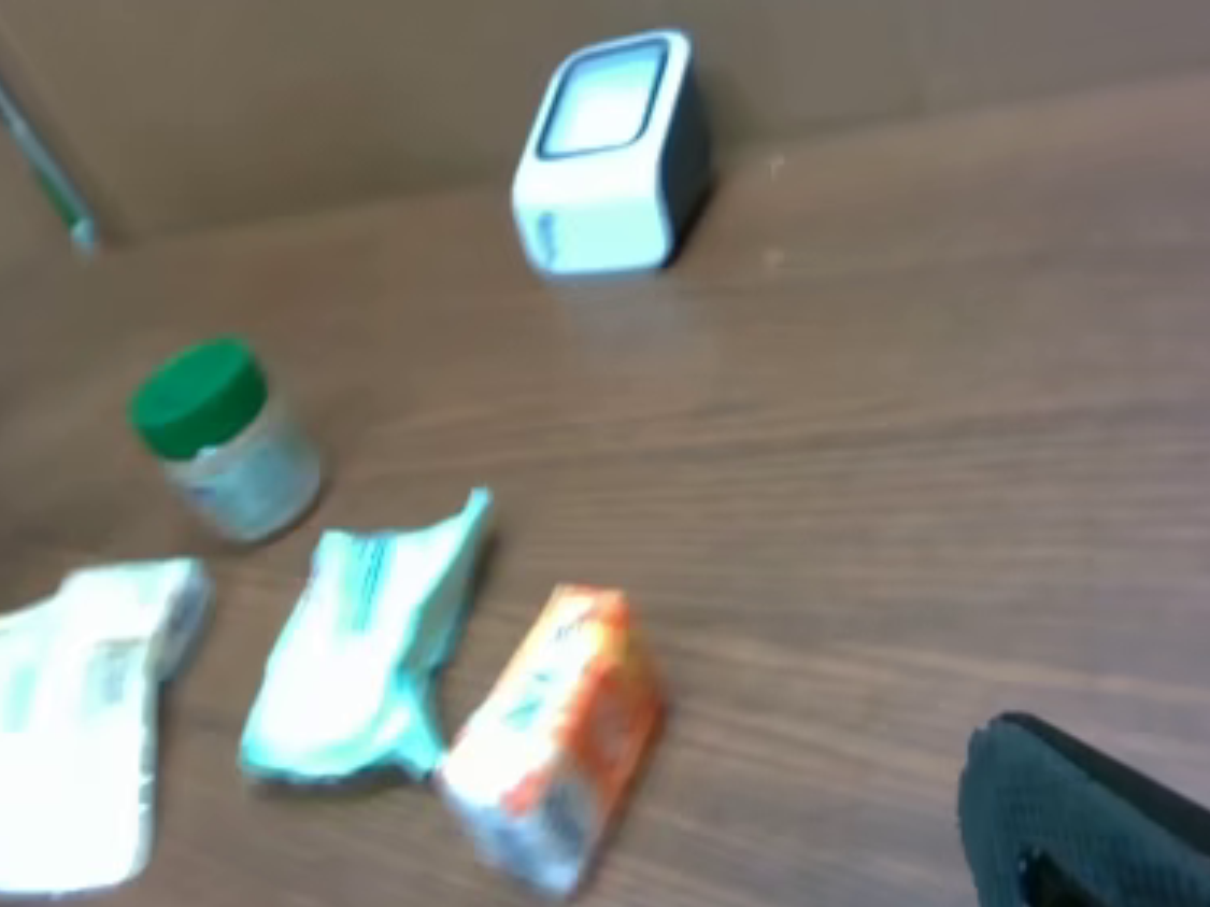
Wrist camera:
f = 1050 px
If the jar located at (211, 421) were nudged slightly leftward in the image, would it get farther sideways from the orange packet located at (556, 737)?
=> yes
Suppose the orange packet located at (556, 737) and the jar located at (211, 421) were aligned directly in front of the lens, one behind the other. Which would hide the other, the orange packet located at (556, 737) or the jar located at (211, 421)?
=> the orange packet
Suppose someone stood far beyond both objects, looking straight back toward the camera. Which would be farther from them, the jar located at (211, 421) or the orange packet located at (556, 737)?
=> the orange packet
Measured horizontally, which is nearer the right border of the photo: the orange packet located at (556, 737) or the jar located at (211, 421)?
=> the orange packet
